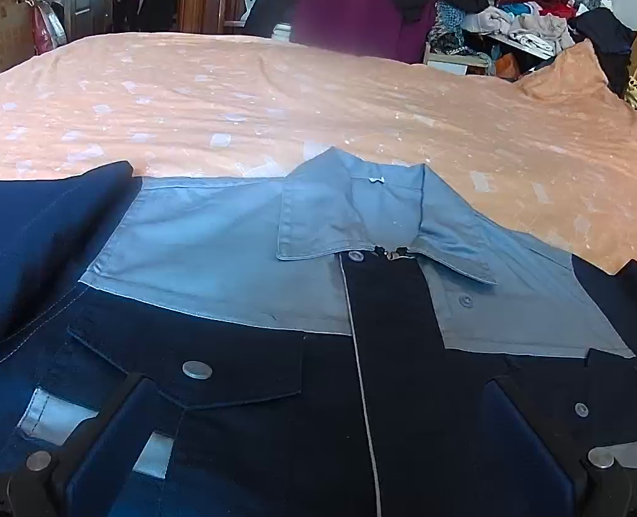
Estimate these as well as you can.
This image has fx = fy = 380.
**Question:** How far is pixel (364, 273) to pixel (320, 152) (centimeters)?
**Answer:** Just about 18.0 centimeters.

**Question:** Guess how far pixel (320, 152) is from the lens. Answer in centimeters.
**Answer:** Looks like 39.1 centimeters.

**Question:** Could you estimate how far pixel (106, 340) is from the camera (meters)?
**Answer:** It's 0.182 meters away.

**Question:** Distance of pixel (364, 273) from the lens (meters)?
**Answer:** Maybe 0.262 meters.

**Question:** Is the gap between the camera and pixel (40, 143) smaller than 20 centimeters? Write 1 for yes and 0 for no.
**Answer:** 0

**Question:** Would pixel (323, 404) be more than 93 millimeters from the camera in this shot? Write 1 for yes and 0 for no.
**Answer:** 1

